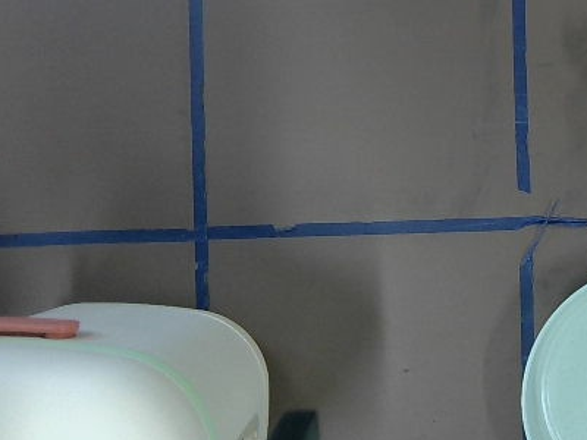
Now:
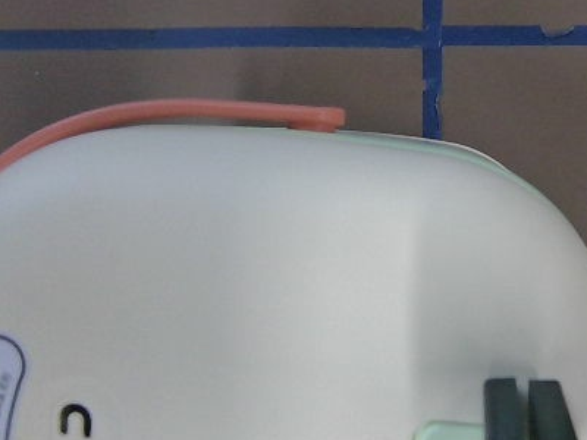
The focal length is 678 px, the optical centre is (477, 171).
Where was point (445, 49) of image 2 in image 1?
[209, 241]
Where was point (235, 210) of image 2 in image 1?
out of view
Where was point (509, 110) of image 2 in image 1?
[254, 281]
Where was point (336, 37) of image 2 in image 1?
[136, 236]
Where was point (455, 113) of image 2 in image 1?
[217, 284]
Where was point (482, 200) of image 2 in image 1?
[127, 384]
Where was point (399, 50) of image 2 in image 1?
[179, 244]
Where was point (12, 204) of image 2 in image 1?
out of view
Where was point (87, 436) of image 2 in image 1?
out of view
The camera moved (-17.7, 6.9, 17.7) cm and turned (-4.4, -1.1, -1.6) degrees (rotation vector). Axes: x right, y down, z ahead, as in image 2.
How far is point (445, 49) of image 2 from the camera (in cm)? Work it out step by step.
In image 1: (209, 241)
Lens distortion: small
Without the rotation = (209, 241) rotated by (4.4, 1.1, 1.6) degrees = (224, 181)
Shift in x = 224 - 445 = -221 px
Pixels from centre = 224 - 477 = -253 px
Depth = (focal length * move right - pixels from centre * move ahead) / shift = (678 * (-17.7) - (-253) * 17.7) / (-221) = (-12000.6 - (-4478.1)) / (-221) = -7522.5 / (-221) = 34.0 cm
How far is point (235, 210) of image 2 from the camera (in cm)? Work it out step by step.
In image 1: out of view, so can't triangulate
Depth by eye ~ 17.9 cm
